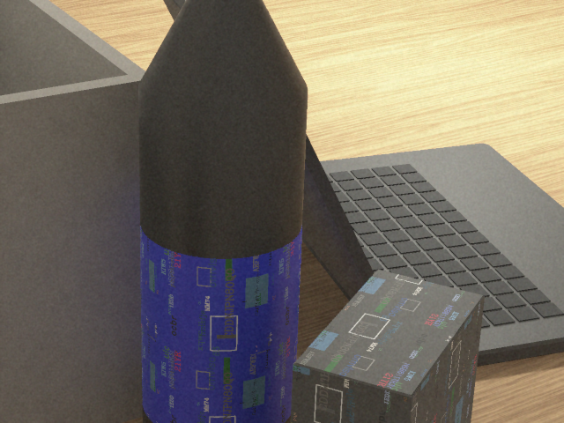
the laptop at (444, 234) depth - 42.1 inches.
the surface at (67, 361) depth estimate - 32.1 inches.
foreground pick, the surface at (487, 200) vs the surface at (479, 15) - The surface at (487, 200).
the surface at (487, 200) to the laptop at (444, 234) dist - 3.1 inches.
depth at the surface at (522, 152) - 49.2 inches.
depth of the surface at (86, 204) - 30.6 inches.
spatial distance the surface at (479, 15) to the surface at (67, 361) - 36.3 inches.
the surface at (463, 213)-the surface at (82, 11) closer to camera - The surface at (463, 213).
